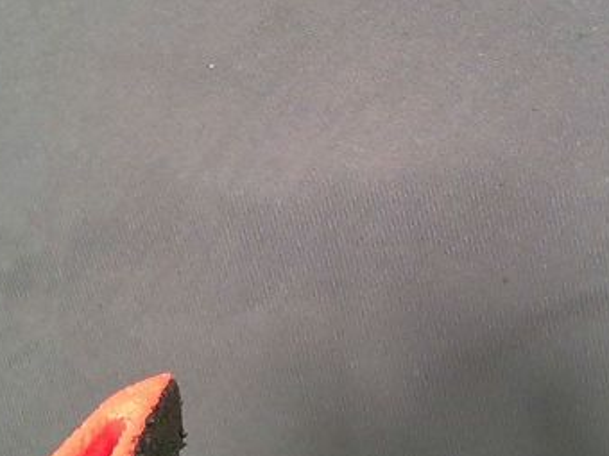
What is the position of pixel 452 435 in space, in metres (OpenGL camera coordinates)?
(0.039, -0.055, -0.179)

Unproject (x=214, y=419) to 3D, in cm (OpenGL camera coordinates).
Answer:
(-2.4, -5.2, -18.9)

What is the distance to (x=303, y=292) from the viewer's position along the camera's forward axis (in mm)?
182

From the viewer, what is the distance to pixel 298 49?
0.18 m

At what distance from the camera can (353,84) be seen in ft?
0.57

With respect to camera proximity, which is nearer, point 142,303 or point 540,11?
point 540,11

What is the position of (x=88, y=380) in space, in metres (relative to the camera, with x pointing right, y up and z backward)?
(-0.059, -0.042, -0.194)

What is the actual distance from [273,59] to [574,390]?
114 mm

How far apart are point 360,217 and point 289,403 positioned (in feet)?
0.18

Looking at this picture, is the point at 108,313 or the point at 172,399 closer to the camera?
the point at 172,399

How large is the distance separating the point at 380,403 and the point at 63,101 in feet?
0.38

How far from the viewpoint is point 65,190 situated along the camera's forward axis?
19.0cm

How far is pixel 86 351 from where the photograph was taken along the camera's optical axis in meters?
0.19

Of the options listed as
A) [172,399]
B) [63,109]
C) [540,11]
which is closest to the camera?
[172,399]

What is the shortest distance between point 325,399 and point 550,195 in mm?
79

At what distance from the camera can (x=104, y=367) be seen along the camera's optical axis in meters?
0.19

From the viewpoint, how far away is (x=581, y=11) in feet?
0.54

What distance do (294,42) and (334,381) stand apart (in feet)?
0.29

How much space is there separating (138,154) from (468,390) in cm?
10.6

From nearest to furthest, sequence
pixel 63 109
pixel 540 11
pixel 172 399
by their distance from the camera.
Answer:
pixel 172 399 → pixel 540 11 → pixel 63 109

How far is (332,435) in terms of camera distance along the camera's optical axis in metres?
0.18

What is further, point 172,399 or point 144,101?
point 144,101

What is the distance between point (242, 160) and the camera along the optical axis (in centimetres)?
18.1
